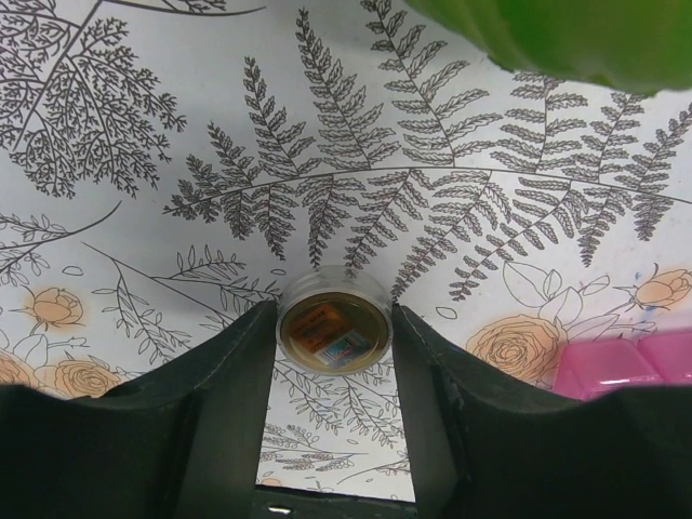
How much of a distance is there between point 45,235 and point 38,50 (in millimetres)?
58

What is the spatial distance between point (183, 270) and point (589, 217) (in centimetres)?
13.5

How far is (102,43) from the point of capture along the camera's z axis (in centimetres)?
10.8

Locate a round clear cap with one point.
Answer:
(333,322)

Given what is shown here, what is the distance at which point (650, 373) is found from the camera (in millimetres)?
144

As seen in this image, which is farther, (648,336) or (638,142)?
(648,336)

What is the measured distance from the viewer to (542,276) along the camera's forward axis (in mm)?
146

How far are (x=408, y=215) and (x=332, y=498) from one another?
0.174m

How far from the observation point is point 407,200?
0.131m

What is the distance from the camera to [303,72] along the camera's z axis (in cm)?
11.1

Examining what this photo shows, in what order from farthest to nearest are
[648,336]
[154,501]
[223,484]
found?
[648,336]
[223,484]
[154,501]

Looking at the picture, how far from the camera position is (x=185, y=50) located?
4.27 inches

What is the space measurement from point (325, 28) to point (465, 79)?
3.9cm

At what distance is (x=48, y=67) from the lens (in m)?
0.111

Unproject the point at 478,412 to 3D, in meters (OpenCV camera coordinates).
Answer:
(0.020, 0.021, 0.060)

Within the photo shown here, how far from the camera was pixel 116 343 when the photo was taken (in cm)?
16.4

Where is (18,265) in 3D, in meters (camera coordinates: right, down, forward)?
(-0.110, 0.001, 0.145)

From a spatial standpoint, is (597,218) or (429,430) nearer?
(429,430)
